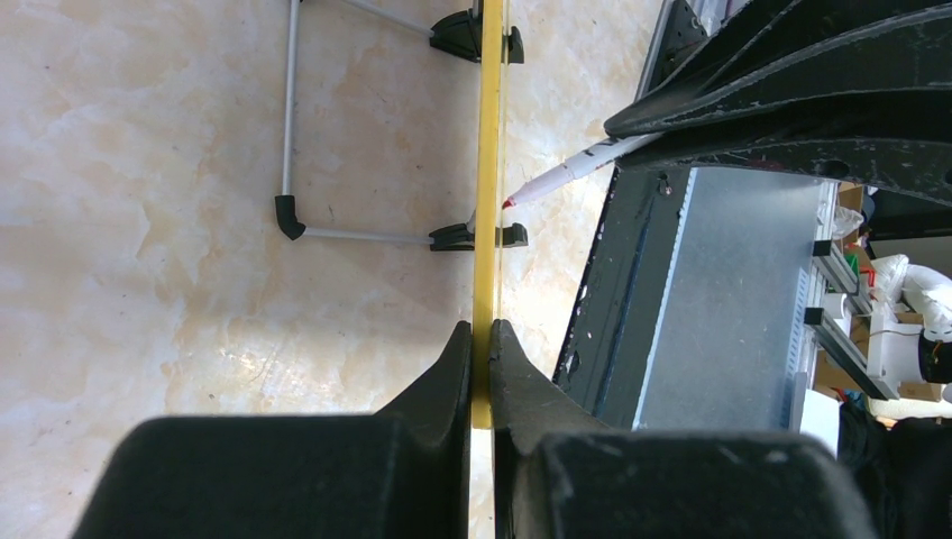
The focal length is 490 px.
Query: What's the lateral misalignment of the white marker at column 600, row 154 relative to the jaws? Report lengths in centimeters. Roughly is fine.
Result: 5 to the right
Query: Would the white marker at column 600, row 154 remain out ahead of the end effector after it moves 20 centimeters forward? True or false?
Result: false
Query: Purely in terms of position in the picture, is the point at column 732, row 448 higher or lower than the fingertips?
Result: lower
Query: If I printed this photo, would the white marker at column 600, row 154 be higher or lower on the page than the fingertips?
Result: higher
